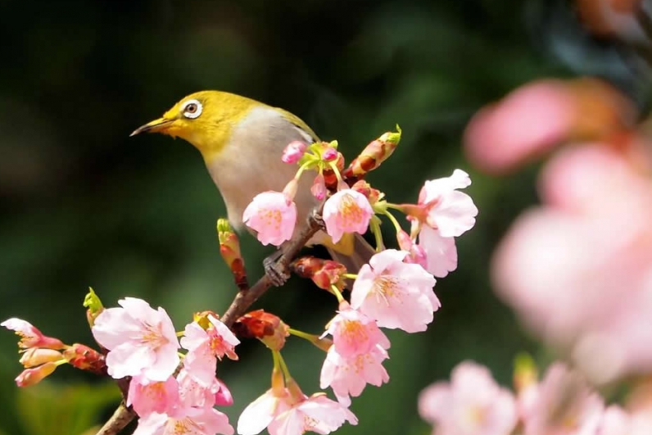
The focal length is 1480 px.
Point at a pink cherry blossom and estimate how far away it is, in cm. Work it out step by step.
Position in the image: (292, 419)
Edge pixels: (237, 422), (355, 415)
Span in pixels = sqrt((355 - 237)^2 + (422 - 415)^2) = 118 px
Real span: about 3.5 cm
Depth = focal length * real span / span in pixels = 1480 * 3.5 / 118 = 43.9 cm
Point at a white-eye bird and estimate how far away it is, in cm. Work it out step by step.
Position in the image: (251, 156)
Edge pixels: (183, 99), (368, 258)
Span in pixels = sqrt((368 - 183)^2 + (258 - 99)^2) = 244 px
Real span: about 9.5 cm
Depth = focal length * real span / span in pixels = 1480 * 9.5 / 244 = 57.6 cm
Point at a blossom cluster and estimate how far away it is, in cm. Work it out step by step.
Position in the image: (345, 338)
Edge pixels: (24, 384), (469, 197)
Span in pixels = sqrt((469 - 24)^2 + (384 - 197)^2) = 483 px
Real span: about 13.7 cm
Depth = focal length * real span / span in pixels = 1480 * 13.7 / 483 = 42.0 cm
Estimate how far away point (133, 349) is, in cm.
40.8
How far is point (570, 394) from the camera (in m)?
0.351
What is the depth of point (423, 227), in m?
0.430
